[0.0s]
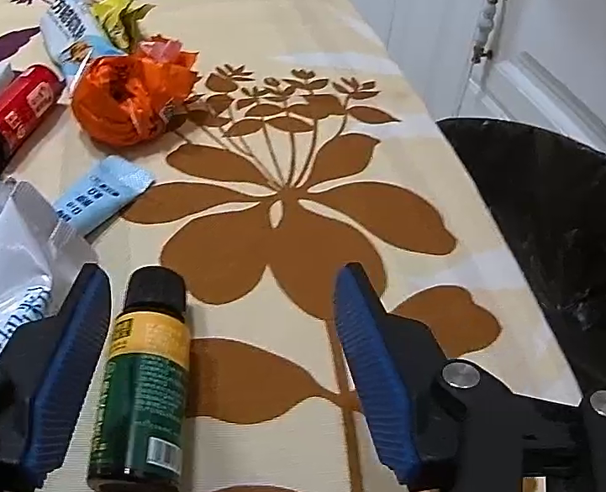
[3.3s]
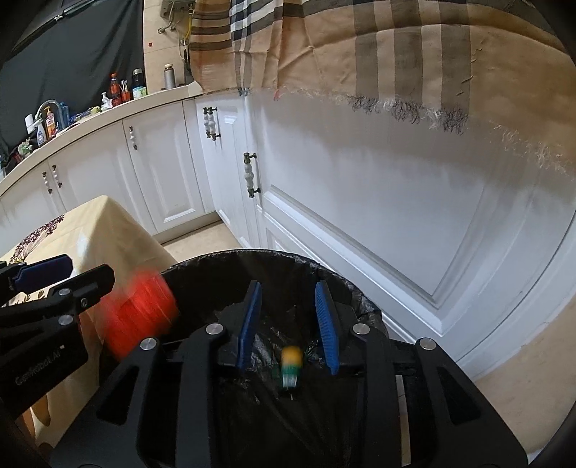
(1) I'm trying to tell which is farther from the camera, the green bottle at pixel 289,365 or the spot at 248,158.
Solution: The spot at 248,158 sits farther back.
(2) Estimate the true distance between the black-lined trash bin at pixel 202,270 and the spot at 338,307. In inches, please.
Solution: Estimated: 8.1 in.
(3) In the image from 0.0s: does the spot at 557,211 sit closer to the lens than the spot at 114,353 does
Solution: nope
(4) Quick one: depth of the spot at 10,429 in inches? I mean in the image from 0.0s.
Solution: The spot at 10,429 sits about 2.6 in away.
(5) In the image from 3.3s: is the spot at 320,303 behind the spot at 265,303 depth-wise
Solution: nope
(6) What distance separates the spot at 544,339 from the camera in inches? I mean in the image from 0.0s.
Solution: Close to 6.9 in.
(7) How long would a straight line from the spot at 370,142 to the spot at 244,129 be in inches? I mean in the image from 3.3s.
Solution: I get 14.4 in.
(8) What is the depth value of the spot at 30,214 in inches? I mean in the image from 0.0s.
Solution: I'd say 5.7 in.
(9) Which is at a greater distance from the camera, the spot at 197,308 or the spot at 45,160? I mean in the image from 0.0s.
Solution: The spot at 45,160 sits farther back.
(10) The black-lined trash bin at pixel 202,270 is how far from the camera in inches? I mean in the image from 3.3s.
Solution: The black-lined trash bin at pixel 202,270 sits about 10.0 in away.
